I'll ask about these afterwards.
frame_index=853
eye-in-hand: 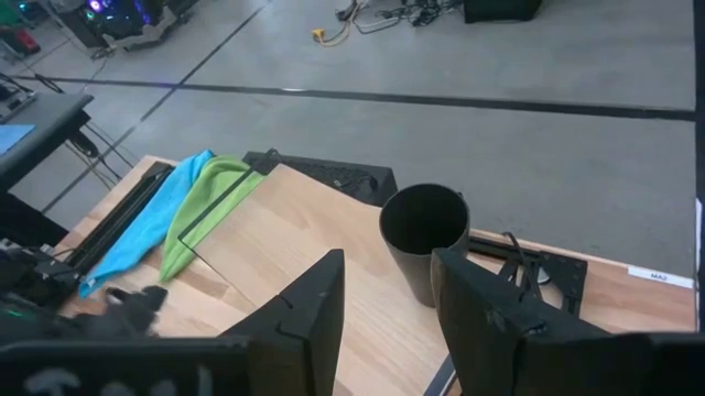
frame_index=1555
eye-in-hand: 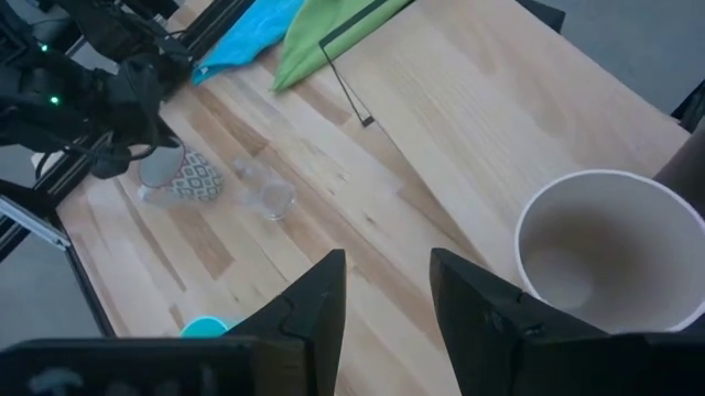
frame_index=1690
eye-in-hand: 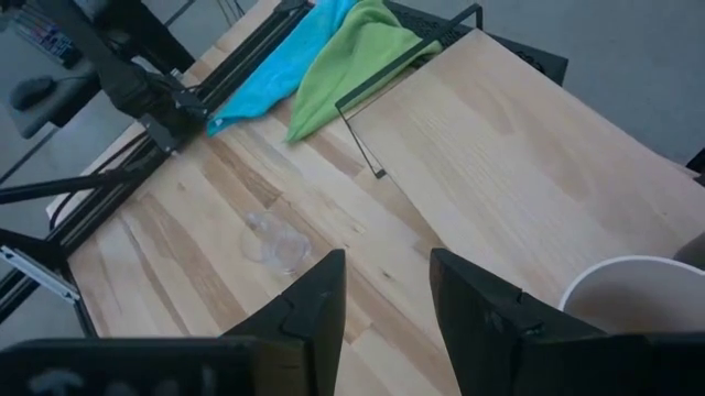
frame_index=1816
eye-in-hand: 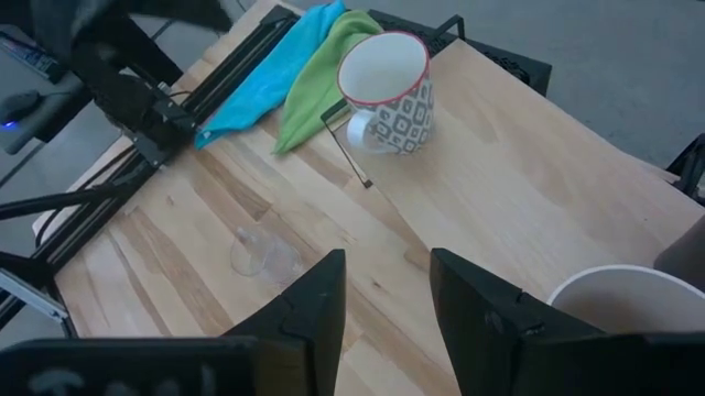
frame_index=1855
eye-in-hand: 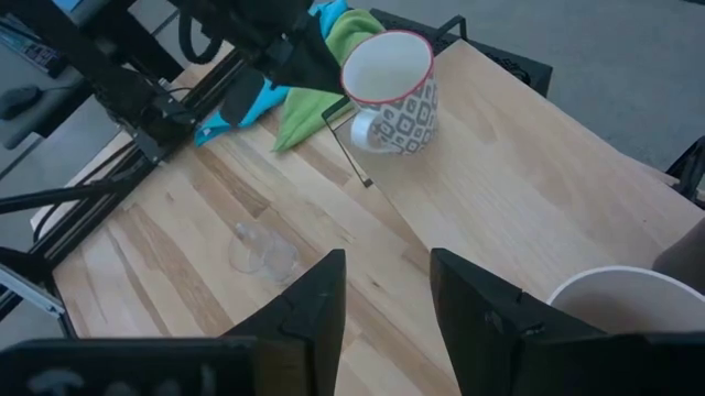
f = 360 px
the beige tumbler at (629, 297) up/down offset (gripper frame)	down: 0.06 metres
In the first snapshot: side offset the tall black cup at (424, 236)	right: 0.06 metres
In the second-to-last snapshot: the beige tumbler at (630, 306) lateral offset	right: 0.15 metres
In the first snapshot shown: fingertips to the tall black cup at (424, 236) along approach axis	0.24 metres
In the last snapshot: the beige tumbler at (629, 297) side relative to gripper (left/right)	right
